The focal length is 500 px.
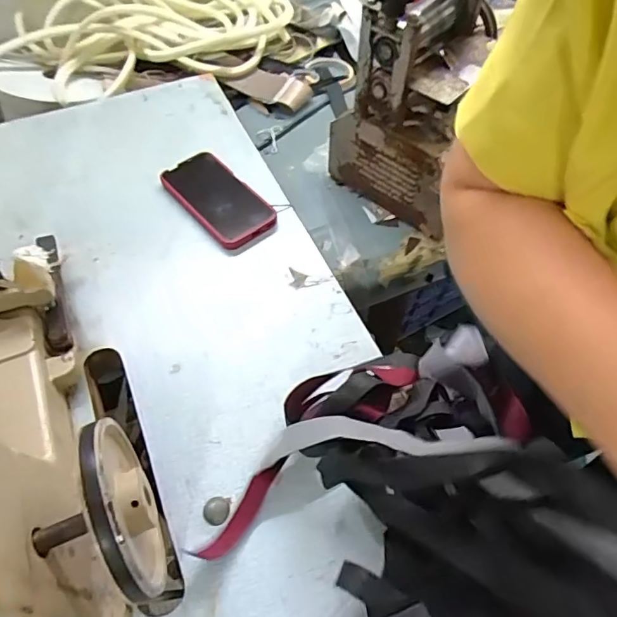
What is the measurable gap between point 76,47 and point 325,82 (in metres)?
0.437

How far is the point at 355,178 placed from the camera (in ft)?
2.394

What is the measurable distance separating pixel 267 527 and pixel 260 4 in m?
0.900

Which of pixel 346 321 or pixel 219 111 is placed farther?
pixel 219 111

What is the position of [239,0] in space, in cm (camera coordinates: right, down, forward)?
(-12.6, -55.8, 91.1)

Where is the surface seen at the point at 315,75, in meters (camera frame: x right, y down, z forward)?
(0.013, -0.430, 0.929)

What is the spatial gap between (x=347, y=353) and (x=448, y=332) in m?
0.981

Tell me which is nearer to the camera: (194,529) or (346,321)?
(194,529)

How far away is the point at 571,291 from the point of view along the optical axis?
0.221 metres

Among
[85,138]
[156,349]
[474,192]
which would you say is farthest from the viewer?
[85,138]

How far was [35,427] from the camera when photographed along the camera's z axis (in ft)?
1.449

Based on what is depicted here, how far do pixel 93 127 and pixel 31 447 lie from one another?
20.63 inches

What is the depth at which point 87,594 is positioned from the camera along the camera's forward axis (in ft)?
1.249

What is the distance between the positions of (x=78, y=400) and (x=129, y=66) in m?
0.610

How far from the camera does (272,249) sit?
614mm

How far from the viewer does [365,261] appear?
2.222 ft

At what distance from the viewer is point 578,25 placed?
0.662 ft

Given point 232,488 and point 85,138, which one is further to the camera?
point 85,138

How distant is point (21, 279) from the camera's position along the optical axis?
18.88 inches

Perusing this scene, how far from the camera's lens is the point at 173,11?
859 millimetres

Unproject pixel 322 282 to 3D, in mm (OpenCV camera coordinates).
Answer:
(16, -30, 581)

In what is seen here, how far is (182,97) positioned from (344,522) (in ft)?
2.185

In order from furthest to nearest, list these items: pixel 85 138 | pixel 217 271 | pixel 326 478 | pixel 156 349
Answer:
pixel 85 138 → pixel 217 271 → pixel 156 349 → pixel 326 478
